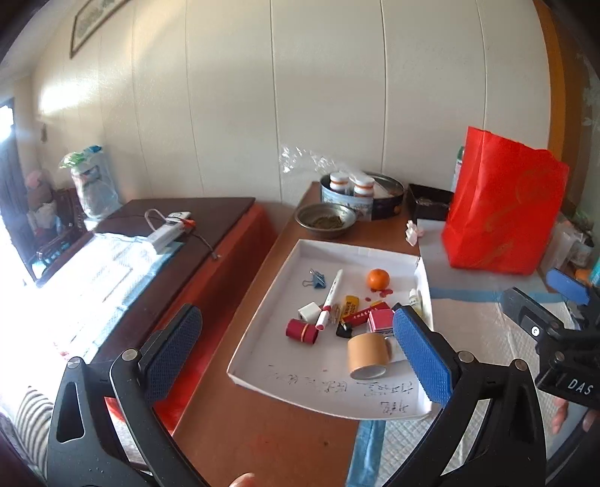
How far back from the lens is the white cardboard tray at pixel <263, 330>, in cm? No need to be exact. Around 33 cm.
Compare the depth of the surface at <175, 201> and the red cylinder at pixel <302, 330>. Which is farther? The surface at <175, 201> is further away.
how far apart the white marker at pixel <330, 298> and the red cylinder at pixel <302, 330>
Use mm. Approximately 70 mm.
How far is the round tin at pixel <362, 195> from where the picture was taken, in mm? 585 mm or so.
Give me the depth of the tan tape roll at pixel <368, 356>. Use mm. I'd estimate 242 mm.
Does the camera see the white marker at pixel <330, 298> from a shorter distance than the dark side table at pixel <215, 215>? Yes.
